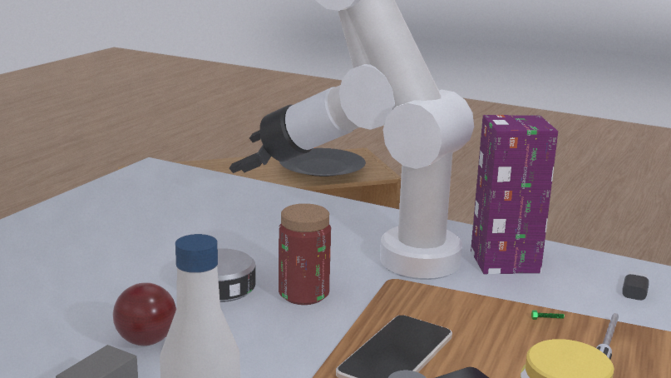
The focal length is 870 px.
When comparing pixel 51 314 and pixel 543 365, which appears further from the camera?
pixel 51 314

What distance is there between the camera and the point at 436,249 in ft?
3.611

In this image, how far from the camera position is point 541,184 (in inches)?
42.48

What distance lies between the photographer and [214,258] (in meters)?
0.620

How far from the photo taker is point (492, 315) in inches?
39.66

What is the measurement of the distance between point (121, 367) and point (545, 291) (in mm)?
527

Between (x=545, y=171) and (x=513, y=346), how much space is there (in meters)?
0.242

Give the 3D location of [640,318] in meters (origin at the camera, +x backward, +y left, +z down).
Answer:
(-1.016, -0.359, 0.152)

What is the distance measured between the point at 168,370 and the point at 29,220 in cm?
69.2

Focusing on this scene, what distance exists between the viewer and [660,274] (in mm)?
1130

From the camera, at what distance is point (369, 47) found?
1.061 meters

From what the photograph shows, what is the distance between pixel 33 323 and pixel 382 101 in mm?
482

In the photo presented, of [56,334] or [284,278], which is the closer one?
[56,334]

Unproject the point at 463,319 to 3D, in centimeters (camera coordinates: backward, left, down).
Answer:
(-99.8, -14.8, 15.0)

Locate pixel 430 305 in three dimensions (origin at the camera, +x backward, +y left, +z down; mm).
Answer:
(-1026, -112, 139)

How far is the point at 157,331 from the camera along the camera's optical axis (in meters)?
0.903

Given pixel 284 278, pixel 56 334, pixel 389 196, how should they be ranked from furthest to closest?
pixel 389 196 → pixel 284 278 → pixel 56 334

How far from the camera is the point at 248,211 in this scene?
1299 mm

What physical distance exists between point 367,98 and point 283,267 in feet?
0.780

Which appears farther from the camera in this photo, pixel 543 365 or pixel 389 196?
pixel 389 196

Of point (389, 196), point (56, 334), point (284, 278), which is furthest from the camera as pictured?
point (389, 196)

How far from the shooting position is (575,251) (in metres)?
1.191

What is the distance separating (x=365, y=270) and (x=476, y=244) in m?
0.155
